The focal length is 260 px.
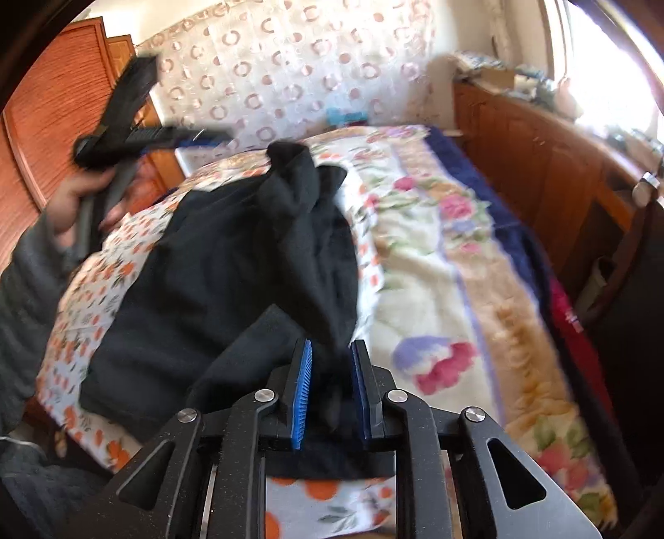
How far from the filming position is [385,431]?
6.6 cm

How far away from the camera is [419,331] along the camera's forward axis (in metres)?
0.430

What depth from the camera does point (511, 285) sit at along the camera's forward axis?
1.421 feet

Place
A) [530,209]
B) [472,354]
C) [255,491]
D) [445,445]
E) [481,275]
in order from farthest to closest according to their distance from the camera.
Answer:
[530,209]
[481,275]
[472,354]
[445,445]
[255,491]

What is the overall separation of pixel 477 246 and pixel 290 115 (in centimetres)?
178.2

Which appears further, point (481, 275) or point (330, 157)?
point (330, 157)

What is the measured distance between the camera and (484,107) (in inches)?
42.72

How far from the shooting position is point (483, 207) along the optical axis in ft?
2.004

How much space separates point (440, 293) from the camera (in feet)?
1.533

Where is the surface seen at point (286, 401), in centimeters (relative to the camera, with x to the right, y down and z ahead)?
(-1.5, 3.7, 7.4)

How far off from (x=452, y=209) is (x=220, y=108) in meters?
1.938

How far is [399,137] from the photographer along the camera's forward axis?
104.5 centimetres

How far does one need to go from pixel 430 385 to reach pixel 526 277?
31.7 centimetres

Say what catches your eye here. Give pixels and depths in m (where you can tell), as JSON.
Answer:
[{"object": "orange-print cloth", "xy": [91, 290]}, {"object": "bed", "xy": [436, 265], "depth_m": 0.510}]

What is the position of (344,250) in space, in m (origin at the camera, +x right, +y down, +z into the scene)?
(0.009, -0.026, 0.207)

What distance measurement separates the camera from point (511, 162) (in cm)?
100.5

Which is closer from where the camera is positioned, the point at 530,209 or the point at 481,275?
the point at 481,275

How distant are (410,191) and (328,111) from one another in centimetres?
140.6
